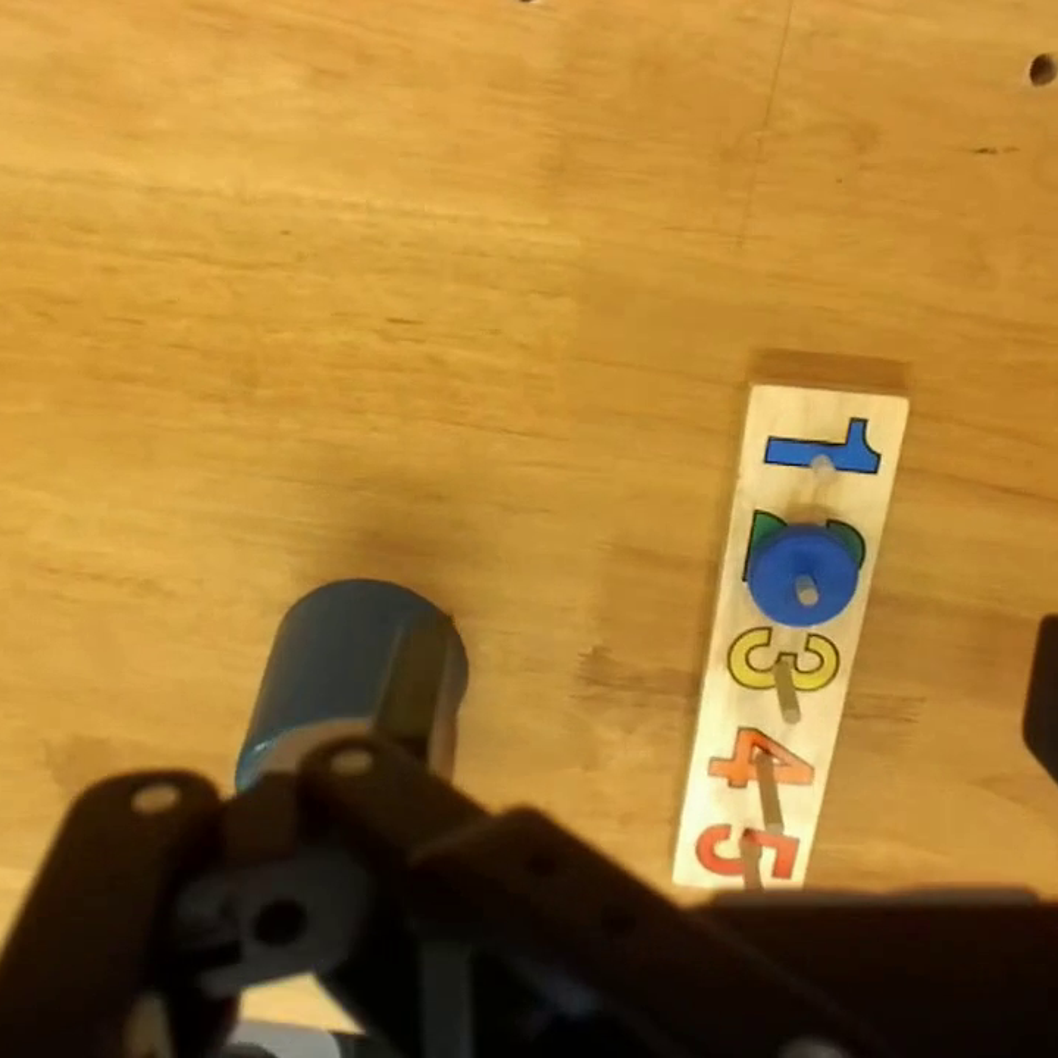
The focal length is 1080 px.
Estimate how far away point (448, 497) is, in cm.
39.5
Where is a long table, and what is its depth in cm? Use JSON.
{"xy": [56, 413], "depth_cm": 39.2}
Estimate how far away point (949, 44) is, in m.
0.33
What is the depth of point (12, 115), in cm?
35.3
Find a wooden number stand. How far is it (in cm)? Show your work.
Position in the image: (820, 703)
Edge pixels: (711, 629), (856, 652)
Size in pixels = √((856 − 711)² + (652 − 629)²) = 147 px
Physical size ≈ 5.5 cm
Depth = focal length × physical size ÷ size in pixels = 1080 × 5.5 ÷ 147 = 40.4 cm
